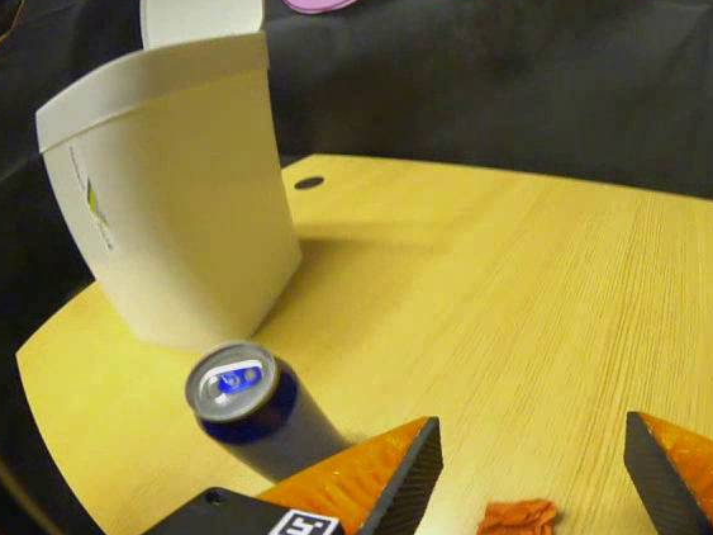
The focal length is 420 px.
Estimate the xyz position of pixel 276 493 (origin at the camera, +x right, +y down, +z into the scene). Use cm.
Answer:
(-3.0, 7.0, 10.2)

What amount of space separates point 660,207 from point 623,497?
18.29 inches

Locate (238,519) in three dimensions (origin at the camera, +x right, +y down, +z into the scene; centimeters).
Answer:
(-3.6, 6.5, 8.0)

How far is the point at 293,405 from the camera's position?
0.185 meters

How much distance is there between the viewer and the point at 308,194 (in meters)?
0.695

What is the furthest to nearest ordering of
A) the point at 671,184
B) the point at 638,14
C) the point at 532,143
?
the point at 532,143 > the point at 671,184 > the point at 638,14

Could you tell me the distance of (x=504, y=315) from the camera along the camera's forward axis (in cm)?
33.8

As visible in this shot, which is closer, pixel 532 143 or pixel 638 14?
pixel 638 14

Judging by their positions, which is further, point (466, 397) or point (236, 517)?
point (466, 397)

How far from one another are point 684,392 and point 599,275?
0.170 metres

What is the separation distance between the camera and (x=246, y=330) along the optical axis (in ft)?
1.248

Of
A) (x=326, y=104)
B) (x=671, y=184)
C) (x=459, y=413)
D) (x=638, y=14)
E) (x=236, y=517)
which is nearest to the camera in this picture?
(x=236, y=517)

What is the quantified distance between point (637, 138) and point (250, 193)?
21.22 inches

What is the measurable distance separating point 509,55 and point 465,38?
0.082 meters

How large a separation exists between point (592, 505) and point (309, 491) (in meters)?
0.178

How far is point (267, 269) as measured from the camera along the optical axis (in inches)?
16.38

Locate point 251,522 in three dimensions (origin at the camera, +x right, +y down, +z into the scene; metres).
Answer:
(-0.033, 0.064, 0.079)

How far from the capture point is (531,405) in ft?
0.823

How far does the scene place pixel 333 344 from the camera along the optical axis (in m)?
0.359

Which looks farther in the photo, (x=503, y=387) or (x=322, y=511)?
(x=503, y=387)

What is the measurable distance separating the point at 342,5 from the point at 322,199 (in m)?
0.425

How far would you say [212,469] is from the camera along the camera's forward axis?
0.882ft

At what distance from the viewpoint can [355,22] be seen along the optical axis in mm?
663
